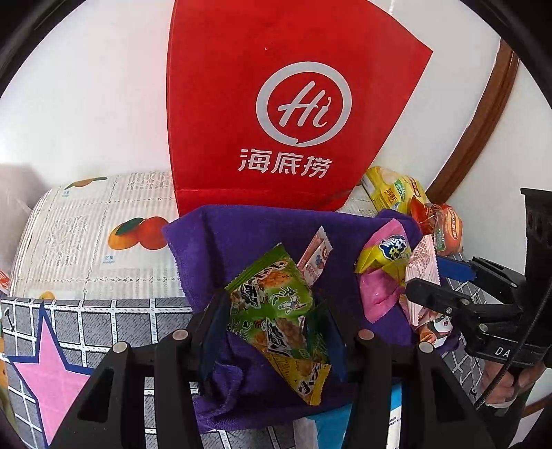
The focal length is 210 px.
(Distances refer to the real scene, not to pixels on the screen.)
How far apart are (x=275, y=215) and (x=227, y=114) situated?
12.2cm

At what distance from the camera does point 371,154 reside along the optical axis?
0.696 ft

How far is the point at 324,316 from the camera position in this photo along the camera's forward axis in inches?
3.76

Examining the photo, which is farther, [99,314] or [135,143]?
[135,143]

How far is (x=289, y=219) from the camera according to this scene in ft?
0.79

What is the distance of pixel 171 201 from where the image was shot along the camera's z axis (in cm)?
25.7

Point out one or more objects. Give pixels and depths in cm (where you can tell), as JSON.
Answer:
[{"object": "fruit-print mat", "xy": [86, 235]}, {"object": "pink star", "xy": [52, 366]}, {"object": "small pink sachet", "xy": [316, 256], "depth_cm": 20.8}, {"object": "green snack packet", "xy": [273, 307], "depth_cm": 10.7}, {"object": "purple cloth", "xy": [242, 238], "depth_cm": 22.4}, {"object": "red paper bag", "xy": [276, 104], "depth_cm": 14.4}]

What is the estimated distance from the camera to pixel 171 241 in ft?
0.61

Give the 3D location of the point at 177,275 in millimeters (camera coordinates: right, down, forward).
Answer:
(-97, 36, 201)

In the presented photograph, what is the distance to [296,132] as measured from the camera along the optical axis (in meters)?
0.17

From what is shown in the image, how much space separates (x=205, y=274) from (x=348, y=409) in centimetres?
16.2

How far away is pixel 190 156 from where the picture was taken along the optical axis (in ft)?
0.57

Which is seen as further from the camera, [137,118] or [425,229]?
[425,229]

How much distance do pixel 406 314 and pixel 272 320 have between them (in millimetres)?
209

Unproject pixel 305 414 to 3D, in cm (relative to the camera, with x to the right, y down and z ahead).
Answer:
(2.6, 13.6, 12.2)

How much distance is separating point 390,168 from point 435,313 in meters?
0.35

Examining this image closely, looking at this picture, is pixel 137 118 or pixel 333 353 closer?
pixel 333 353

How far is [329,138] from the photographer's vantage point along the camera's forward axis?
182mm
